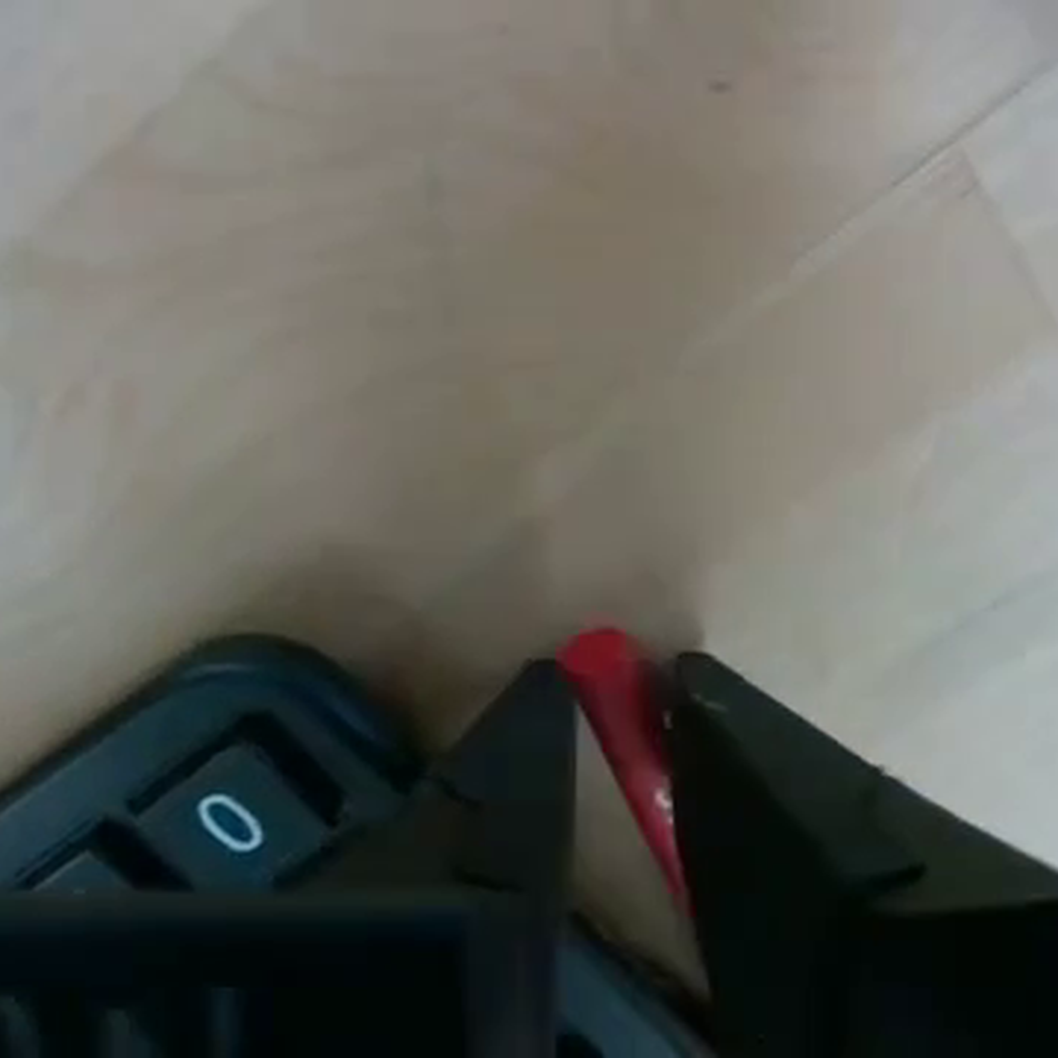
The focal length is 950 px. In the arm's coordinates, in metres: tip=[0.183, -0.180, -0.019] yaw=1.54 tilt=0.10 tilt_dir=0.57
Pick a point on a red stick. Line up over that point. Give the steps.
Red stick: pixel (603, 683)
Spot straight below the gripper: (605, 704)
Error right in the image ≈ -0.002 m
Error up in the image ≈ 0.011 m
Image right, in the arm's axes = (cos(yaw), sin(yaw)) = (cos(1.54), sin(1.54)) = (0.031, 1.000)
Image up, in the arm's axes = (-sin(yaw), cos(yaw)) = (-1.000, 0.031)
Move = error right · image right + error up · image up = -0.002 · (0.031, 1.000) + 0.011 · (-1.000, 0.031) = (-0.011, -0.002) m
Target = tip + move = (0.183, -0.180) + (-0.011, -0.002) = (0.172, -0.182) m
Length of the move = √((-0.011)² + (-0.002)²) = 0.011 m
Already lined up (within 0.02 m)? 0.011 < 0.02, so yes
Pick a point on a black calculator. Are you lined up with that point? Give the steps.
Black calculator: pixel (204, 824)
Spot straight below the gripper: (605, 704)
Error right in the image ≈ -0.042 m
Error up in the image ≈ 0.000 m
Image right, in the arm's axes = (cos(yaw), sin(yaw)) = (cos(1.54), sin(1.54)) = (0.031, 1.000)
Image up, in the arm's axes = (-sin(yaw), cos(yaw)) = (-1.000, 0.031)
Move = error right · image right + error up · image up = -0.042 · (0.031, 1.000) + 0.000 · (-1.000, 0.031) = (-0.001, -0.042) m
Target = tip + move = (0.183, -0.180) + (-0.001, -0.042) = (0.182, -0.222) m
Length of the move = √((-0.001)² + (-0.042)²) = 0.042 m
Lined up (within 0.02 m)? 0.042 ≥ 0.02, so no
